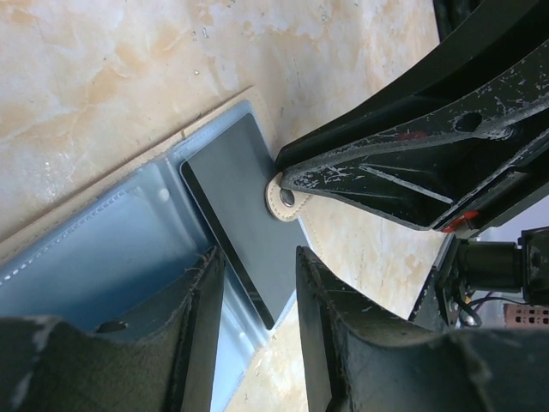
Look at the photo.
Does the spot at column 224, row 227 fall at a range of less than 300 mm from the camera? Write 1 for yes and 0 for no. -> 1
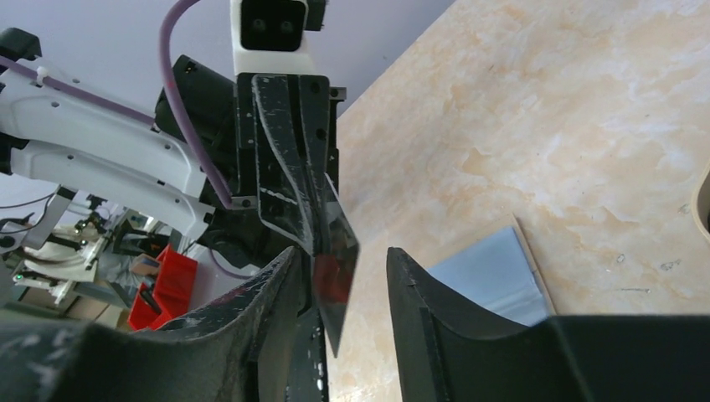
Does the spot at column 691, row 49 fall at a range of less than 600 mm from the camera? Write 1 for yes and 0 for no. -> 1
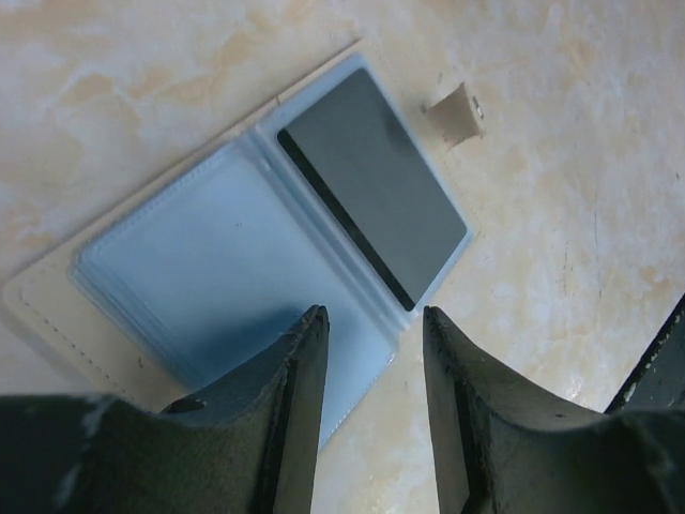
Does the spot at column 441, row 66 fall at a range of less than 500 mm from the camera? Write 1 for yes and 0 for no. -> 1
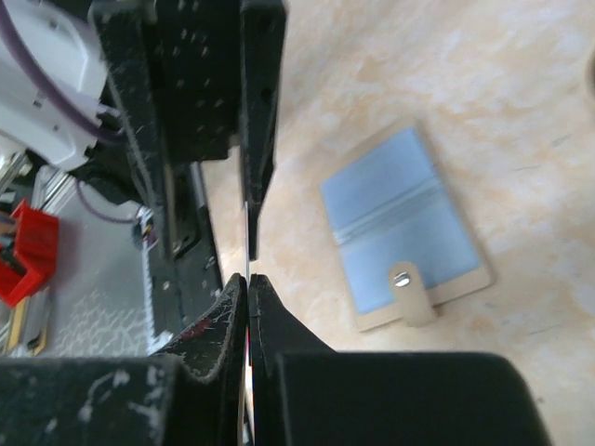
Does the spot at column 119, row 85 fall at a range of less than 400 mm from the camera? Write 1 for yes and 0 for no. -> 1
